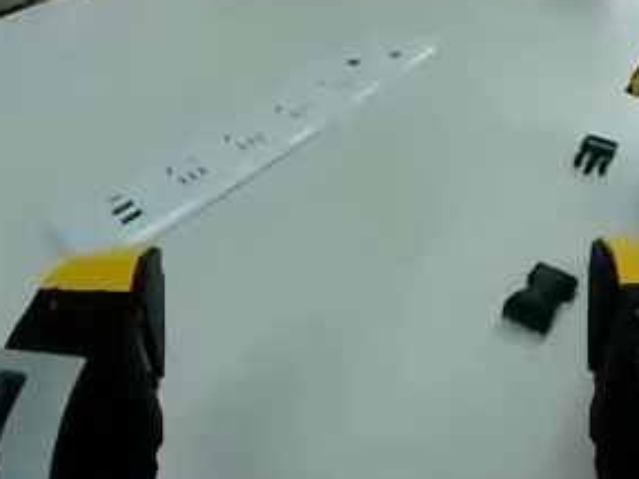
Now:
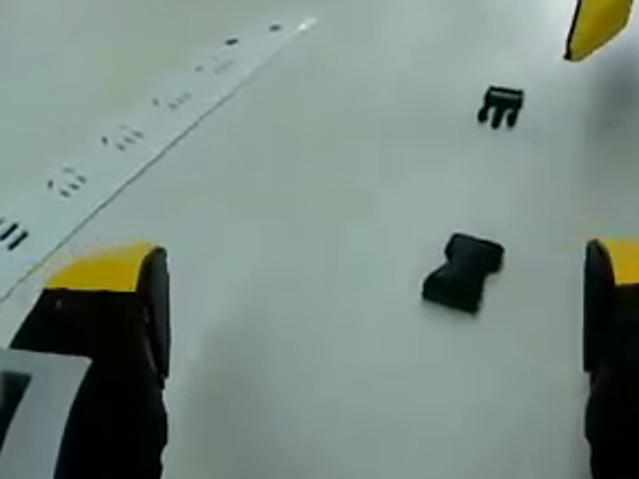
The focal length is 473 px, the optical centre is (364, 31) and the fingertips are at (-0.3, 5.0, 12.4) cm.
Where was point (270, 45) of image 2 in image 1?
[390, 70]
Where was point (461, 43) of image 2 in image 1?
[567, 90]
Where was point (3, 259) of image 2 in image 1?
[117, 231]
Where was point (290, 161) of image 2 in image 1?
[398, 181]
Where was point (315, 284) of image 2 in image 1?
[405, 294]
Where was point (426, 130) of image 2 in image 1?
[525, 168]
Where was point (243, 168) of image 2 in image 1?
[354, 182]
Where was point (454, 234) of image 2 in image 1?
[537, 264]
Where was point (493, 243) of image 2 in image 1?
[569, 275]
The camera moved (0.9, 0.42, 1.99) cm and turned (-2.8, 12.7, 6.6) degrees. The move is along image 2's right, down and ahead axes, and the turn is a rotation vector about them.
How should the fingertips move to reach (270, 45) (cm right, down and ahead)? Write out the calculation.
In image 1: (390, 70)
Lens distortion: too large to triangulate
Depth by eye ≈ 32.5 cm
Right of the camera = (x - centre x) · depth / focal length = (270 - 364) · 32.5 / 473 = -6.5 cm
Down from the camera = (y - centre y) · depth / focal length = (45 - 31) · 32.5 / 473 = 1.0 cm
From the fingertips = (right, down, depth) - fingertips = (-6.5, 1.0, 32.5) - (-0.3, 5.0, 12.4) = (-6.2, -4.0, 20.1) cm
Would closing now pinch that exact spot? no
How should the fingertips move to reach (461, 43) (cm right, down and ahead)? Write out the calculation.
In image 1: (567, 90)
Lens distortion: too large to triangulate
Depth by eye ≈ 30.6 cm
Right of the camera = (x - centre x) · depth / focal length = (461 - 364) · 30.6 / 473 = 6.3 cm
Down from the camera = (y - centre y) · depth / focal length = (43 - 31) · 30.6 / 473 = 0.8 cm
From the fingertips = (right, down, depth) - fingertips = (6.3, 0.8, 30.6) - (-0.3, 5.0, 12.4) = (6.6, -4.2, 18.2) cm
Would closing now pinch that exact spot? no
